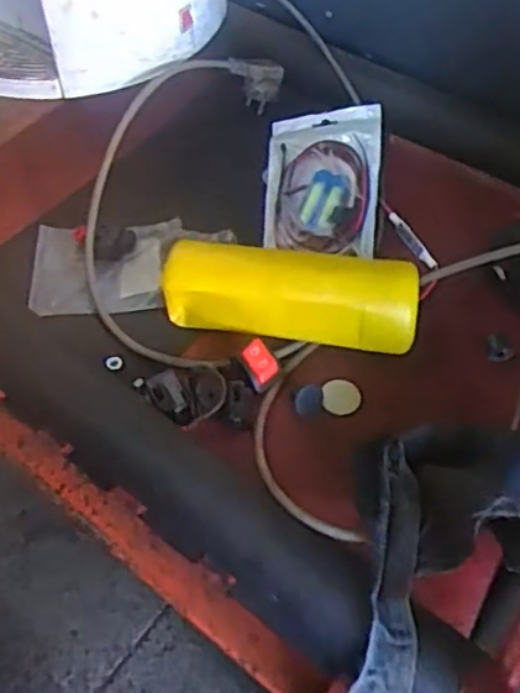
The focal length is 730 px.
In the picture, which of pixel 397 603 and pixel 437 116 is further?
pixel 437 116

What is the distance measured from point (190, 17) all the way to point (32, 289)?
0.257 meters

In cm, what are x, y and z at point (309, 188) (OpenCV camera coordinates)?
(4.1, -13.3, 59.5)

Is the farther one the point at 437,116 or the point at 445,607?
the point at 437,116

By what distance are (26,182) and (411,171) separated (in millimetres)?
331

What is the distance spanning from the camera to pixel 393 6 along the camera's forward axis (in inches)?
24.50

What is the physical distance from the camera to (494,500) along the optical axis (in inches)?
14.66

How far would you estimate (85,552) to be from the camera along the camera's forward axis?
2.528 ft

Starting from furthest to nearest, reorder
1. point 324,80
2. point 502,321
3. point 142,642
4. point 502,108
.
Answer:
point 142,642, point 324,80, point 502,108, point 502,321

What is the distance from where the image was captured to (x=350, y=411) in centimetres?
49.2

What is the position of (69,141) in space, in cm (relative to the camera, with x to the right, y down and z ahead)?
(-16.0, -17.3, 59.4)

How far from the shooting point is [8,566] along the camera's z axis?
0.758 meters

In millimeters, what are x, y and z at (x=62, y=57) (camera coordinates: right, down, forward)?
(-153, -224, 539)

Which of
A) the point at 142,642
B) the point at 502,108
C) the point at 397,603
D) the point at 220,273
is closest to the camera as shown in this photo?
the point at 397,603

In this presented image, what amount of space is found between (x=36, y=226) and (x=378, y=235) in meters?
0.273

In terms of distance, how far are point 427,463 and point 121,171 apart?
352mm

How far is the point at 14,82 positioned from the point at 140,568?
0.410 m

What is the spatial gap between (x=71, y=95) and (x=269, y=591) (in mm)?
405

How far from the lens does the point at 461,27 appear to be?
587 mm

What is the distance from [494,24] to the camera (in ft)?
1.848

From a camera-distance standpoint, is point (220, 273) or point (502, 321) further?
point (502, 321)

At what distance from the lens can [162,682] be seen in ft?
2.333

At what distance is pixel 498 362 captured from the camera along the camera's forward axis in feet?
1.678
